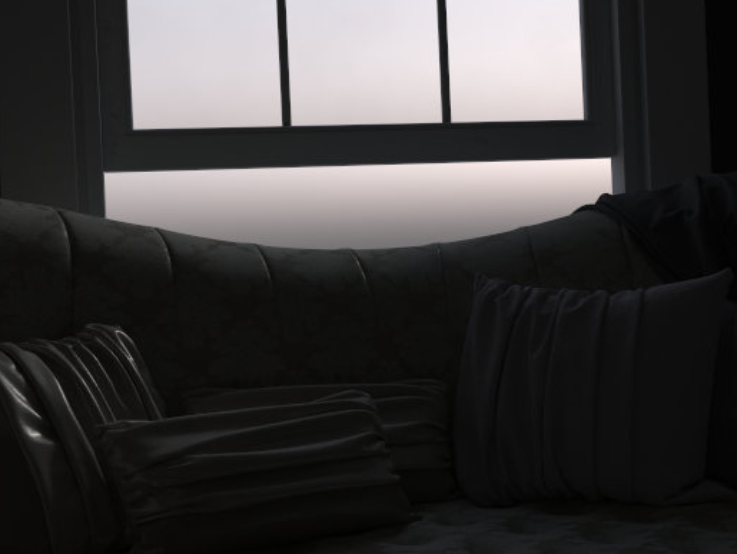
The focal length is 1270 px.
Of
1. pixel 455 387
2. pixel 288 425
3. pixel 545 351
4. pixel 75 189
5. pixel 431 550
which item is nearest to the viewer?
pixel 431 550

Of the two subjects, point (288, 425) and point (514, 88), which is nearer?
point (288, 425)

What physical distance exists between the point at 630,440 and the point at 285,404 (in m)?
0.68

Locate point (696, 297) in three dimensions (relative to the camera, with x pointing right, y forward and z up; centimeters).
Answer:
(64, 244, -4)

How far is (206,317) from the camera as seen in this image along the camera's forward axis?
262 cm

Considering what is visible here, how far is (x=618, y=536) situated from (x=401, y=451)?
1.59 feet

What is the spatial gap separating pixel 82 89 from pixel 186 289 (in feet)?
2.61

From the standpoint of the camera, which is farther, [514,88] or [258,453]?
[514,88]

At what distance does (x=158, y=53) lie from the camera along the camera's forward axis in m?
3.26

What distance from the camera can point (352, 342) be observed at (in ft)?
8.75

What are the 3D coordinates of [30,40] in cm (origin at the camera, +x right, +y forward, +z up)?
(-81, 310, 57)

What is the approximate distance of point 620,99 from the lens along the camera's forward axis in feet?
11.1

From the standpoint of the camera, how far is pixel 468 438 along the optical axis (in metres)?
2.54

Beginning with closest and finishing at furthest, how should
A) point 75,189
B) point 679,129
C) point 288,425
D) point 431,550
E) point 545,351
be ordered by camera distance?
point 431,550 < point 288,425 < point 545,351 < point 75,189 < point 679,129

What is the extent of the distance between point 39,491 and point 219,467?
11.5 inches

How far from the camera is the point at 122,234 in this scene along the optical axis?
269cm

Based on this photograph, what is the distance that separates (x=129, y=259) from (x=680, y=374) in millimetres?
1130

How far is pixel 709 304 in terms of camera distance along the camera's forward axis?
2444 mm

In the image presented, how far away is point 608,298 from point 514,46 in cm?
112

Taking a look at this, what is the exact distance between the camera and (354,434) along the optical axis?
230 cm

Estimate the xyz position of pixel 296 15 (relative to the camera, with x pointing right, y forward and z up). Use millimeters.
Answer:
(-185, 3316, 682)

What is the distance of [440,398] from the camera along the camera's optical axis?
2570 millimetres

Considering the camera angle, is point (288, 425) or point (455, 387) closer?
point (288, 425)
